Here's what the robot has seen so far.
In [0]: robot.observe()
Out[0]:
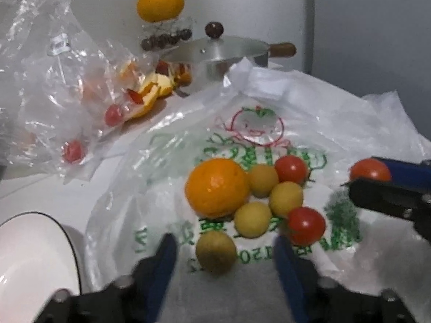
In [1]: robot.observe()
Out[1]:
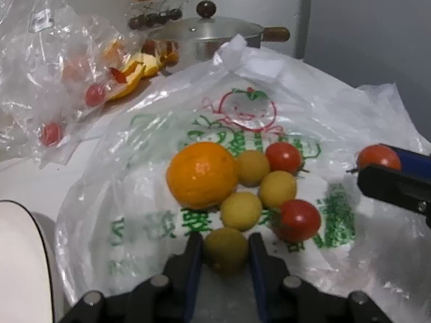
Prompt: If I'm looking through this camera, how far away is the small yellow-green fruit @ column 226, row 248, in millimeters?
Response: about 110 mm

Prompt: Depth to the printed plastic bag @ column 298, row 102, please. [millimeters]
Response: about 182 mm

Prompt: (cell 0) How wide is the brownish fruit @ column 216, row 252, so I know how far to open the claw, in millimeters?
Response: about 26 mm

